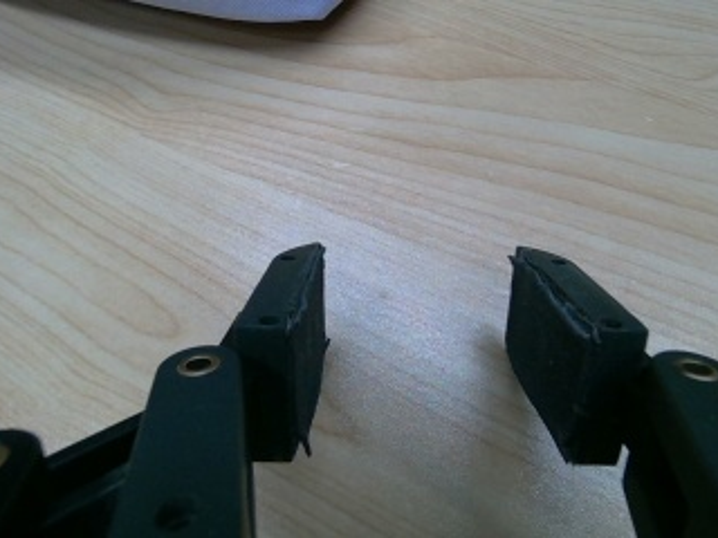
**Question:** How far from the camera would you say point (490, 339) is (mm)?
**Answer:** 112 millimeters

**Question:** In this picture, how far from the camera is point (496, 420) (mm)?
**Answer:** 102 millimeters

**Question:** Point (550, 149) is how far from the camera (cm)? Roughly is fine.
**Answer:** 14 centimeters

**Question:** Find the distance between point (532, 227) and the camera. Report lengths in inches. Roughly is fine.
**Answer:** 5 inches

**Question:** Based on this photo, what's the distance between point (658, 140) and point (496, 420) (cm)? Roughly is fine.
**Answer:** 10 centimeters

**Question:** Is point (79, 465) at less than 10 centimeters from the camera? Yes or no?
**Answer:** Yes

